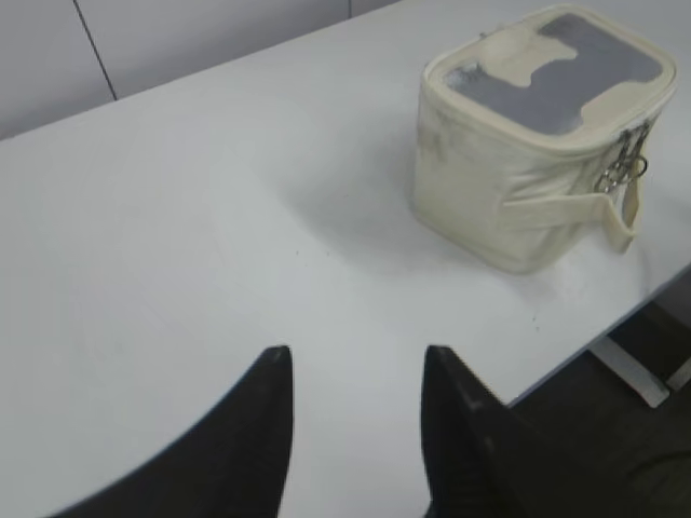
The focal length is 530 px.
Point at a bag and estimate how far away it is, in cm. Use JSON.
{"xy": [519, 162], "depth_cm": 36.7}
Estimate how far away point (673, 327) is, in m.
1.235
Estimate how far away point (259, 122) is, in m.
0.615
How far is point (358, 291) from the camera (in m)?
0.446
